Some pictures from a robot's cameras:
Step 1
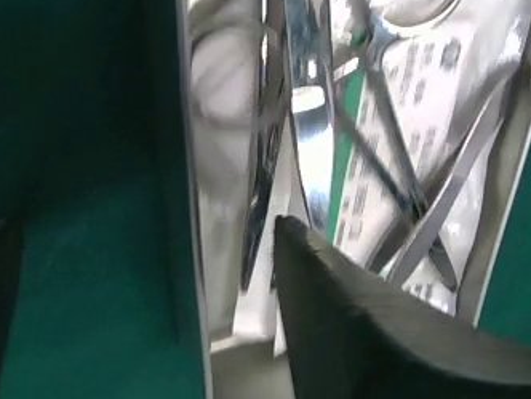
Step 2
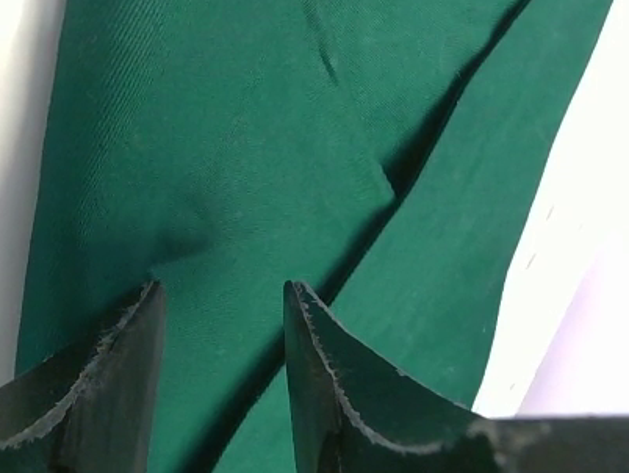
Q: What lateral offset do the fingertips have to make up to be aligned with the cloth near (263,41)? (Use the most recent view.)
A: Right: 10 millimeters
